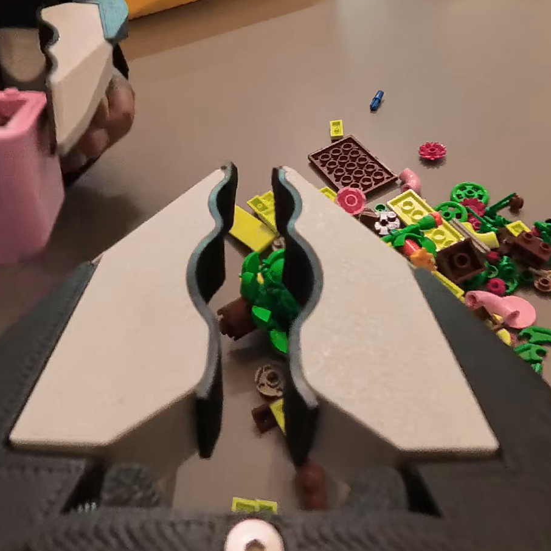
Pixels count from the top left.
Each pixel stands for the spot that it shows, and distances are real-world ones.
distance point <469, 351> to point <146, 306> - 5.3cm.
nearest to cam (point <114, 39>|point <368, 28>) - Point <114, 39>.
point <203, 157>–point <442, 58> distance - 18.8cm.
